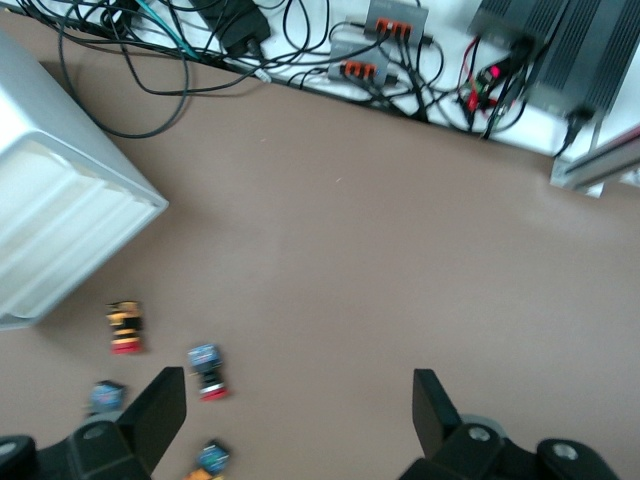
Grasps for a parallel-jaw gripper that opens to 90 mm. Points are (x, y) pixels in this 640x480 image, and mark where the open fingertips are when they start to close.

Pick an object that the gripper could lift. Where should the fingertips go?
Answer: [[195, 376], [228, 366]]

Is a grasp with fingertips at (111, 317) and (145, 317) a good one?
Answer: Yes

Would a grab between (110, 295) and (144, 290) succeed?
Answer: No

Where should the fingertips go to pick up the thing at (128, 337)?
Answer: [[112, 331], [147, 327]]

